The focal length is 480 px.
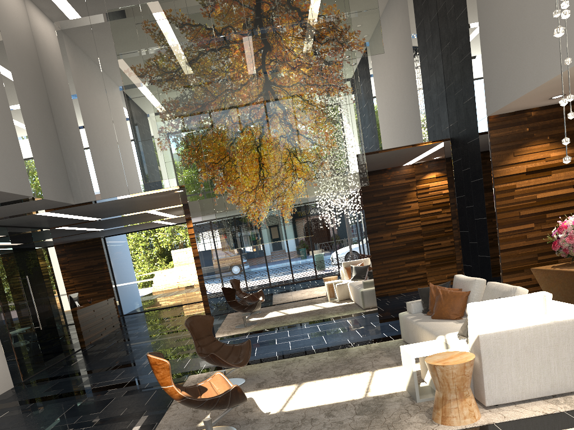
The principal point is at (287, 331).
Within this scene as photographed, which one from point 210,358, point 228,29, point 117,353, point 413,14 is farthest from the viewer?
point 117,353

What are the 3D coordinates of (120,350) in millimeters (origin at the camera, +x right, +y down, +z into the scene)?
(-3488, 414, 10110)

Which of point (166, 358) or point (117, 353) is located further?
point (117, 353)

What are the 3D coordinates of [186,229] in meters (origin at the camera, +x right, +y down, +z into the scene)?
(-3.48, -3.54, 16.80)

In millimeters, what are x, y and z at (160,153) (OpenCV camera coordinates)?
(-1783, -2503, 6816)

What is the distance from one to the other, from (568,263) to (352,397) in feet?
11.9

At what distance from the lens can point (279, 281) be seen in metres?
8.11

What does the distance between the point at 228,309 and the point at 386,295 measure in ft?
14.6

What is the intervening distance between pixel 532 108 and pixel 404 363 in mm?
4223

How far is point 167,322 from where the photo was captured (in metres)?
13.2

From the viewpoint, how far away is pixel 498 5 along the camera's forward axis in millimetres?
5662

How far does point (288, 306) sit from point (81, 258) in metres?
11.2

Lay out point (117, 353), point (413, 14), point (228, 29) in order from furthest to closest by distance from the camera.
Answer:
point (117, 353) > point (413, 14) > point (228, 29)

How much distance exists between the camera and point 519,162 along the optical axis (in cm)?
653

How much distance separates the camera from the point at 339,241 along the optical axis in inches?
315

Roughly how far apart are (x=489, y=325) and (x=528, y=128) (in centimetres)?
385

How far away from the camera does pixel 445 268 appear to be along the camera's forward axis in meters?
11.1

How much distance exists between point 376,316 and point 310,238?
5.70 feet

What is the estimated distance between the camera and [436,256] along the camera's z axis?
11002 millimetres

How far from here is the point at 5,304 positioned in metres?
8.53

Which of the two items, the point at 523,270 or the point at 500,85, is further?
the point at 523,270

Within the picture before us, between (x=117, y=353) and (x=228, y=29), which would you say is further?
(x=117, y=353)

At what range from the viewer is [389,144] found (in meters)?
7.75
